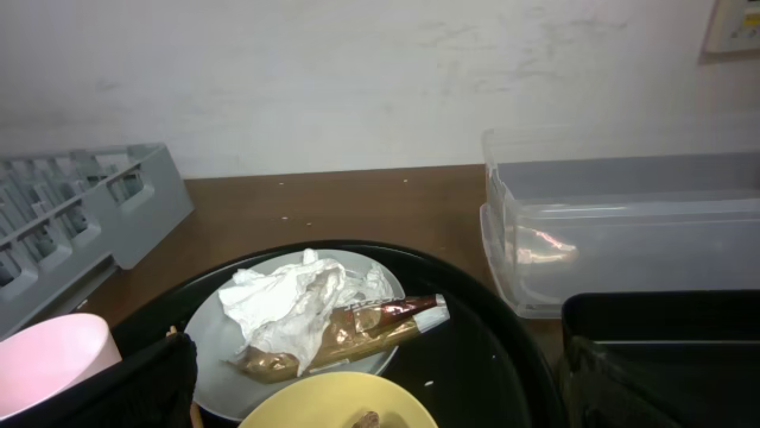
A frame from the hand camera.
**Would the tub at 628,226 be on the right or left hand side of a person facing the camera head-on?
[A] right [B] left**
[B] left

**If the camera turned toward the tub at 628,226 and badly overshot, from which edge of the view would the tub at 628,226 leave, right or left?
[A] left [B] right**
[A] left

**If the robot turns its camera a little to the right, does the plate at 214,369 move toward the middle of the view?
[A] yes [B] no**
[B] no

**Which side edge, right or left, could the plate at 214,369 reach only after the longer sideways trip?
[A] right [B] left**
[A] right

